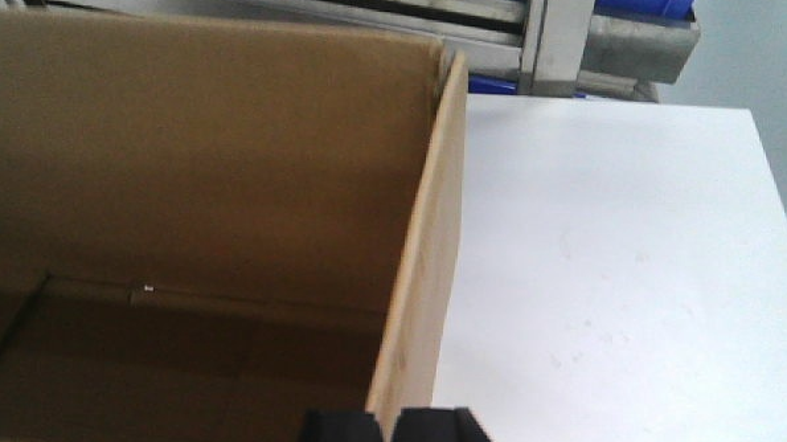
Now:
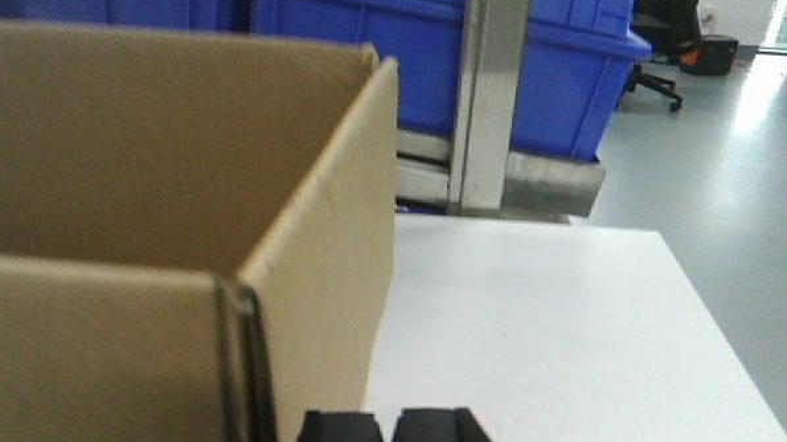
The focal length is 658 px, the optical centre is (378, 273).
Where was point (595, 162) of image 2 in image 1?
[691, 20]
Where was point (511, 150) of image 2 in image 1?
[594, 13]
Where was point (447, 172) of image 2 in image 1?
[520, 44]
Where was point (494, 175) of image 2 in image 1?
[572, 47]
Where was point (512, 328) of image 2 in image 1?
[580, 247]
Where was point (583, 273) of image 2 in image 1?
[662, 171]
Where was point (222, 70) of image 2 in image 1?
[282, 61]
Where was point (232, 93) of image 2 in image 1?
[293, 82]
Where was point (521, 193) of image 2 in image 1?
[603, 59]
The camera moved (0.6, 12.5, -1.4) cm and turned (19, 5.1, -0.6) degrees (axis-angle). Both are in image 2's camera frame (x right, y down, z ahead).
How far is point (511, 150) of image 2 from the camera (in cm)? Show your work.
In image 1: (594, 13)
Lens distortion: small
Without the rotation = (594, 13) rotated by (-19, -5.1, 0.6) degrees = (520, 249)
Disparity in y = 249 − 150 = 99 px
Pixels from centre = 249 − 273 = -24 px
Depth = (focal length × move down − pixels from centre × move ahead) / disparity = (658 × 12.5 − (-24) × (-1.4)) / 99 = (8225 − 33.6) / 99 = 8191.4 / 99 = 82.7 cm
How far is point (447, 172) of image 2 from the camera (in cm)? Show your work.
In image 1: (520, 44)
Lens distortion: small
Without the rotation = (520, 44) rotated by (-19, -5.1, 0.6) degrees = (454, 274)
Disparity in y = 274 − 172 = 102 px
Pixels from centre = 274 − 273 = 1 px
Depth = (focal length × move down − pixels from centre × move ahead) / disparity = (658 × 12.5 − 1 × (-1.4)) / 102 = (8225 − (-1.4)) / 102 = 8226.4 / 102 = 80.7 cm
